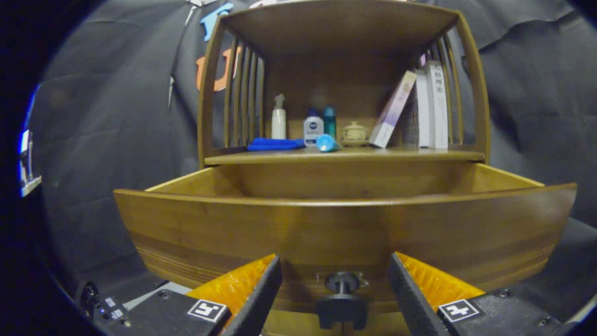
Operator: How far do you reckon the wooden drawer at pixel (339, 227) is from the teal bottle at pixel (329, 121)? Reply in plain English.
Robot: Somewhere around 54.9 cm.
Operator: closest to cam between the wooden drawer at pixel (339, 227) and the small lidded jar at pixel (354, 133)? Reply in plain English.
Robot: The wooden drawer, it seems.
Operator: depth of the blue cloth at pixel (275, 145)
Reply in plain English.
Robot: Close to 55.3 cm.
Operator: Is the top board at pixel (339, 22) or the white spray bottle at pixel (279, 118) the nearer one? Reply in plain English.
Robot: The top board is the nearer one.
